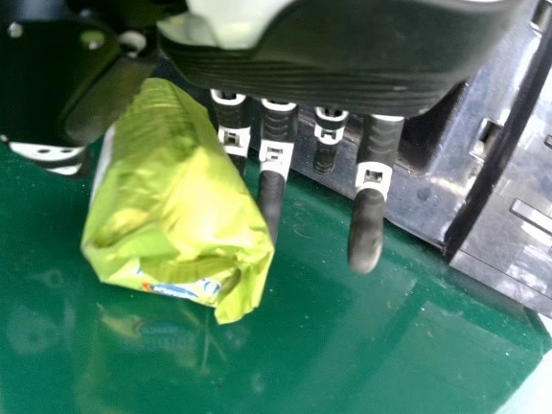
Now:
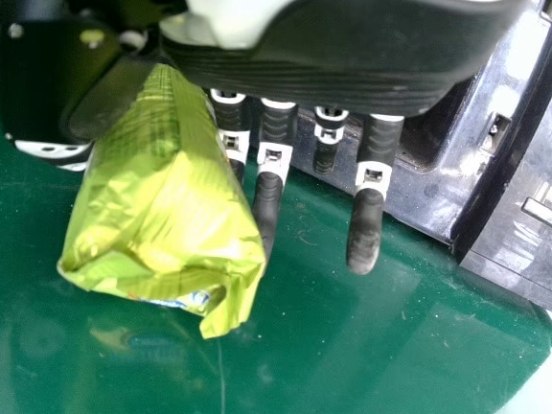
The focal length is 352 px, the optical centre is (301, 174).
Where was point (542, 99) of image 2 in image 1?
[530, 104]
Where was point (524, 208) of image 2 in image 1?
[512, 209]
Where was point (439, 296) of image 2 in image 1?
[429, 294]
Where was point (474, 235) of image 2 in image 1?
[464, 236]
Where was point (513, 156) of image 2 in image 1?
[502, 160]
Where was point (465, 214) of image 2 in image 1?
[457, 217]
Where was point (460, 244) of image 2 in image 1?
[451, 246]
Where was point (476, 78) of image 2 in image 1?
[467, 85]
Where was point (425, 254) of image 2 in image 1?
[418, 256]
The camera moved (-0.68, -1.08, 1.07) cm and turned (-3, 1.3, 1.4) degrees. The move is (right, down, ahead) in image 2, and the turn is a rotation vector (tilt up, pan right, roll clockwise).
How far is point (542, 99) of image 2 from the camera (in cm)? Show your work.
Same point in image 1: (530, 104)
Lens distortion: too large to triangulate
Depth by eye ≈ 16.1 cm
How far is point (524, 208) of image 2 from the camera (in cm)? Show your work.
Same point in image 1: (512, 209)
Lens distortion: too large to triangulate
Depth by eye ≈ 16.8 cm
